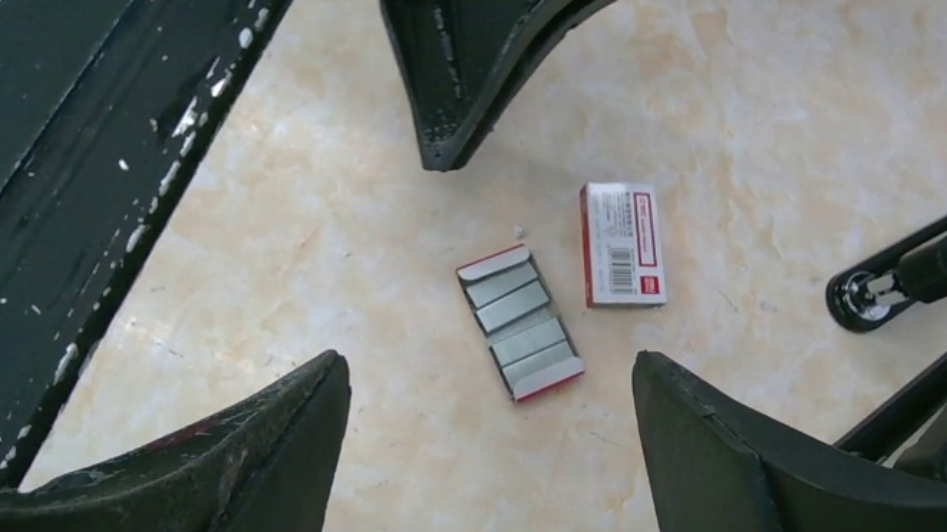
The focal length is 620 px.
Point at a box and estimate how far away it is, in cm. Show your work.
Position in the image: (622, 225)
Endpoints: (619, 183), (627, 305)
Span in pixels = sqrt((627 - 619)^2 + (305 - 183)^2) = 122 px
Real span ≈ 6.8 cm
Distance = focal length * real span / span in pixels = 620 * 6.8 / 122 = 34.6 cm
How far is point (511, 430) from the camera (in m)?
0.299
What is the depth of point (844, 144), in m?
0.395
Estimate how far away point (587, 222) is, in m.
0.330
